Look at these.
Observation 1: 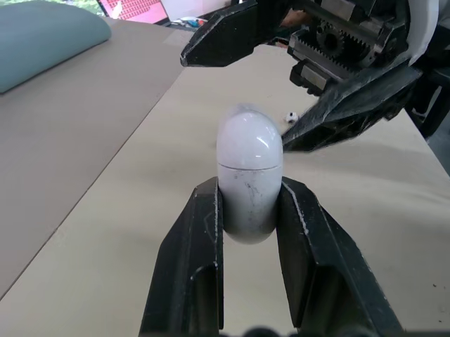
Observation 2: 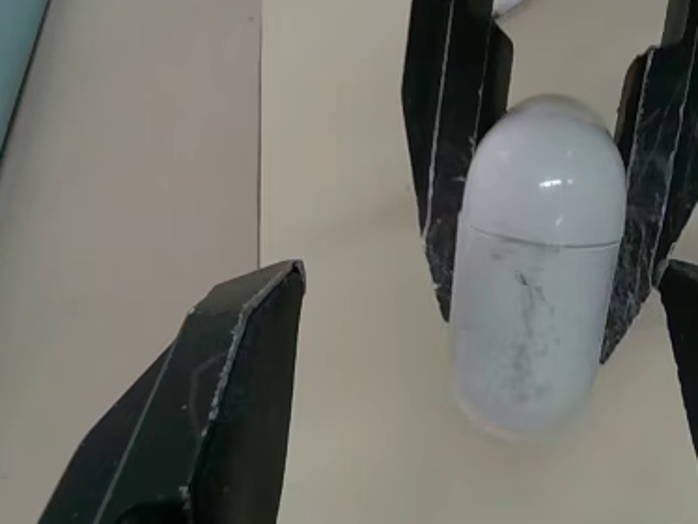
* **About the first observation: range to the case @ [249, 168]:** 7.8 cm.
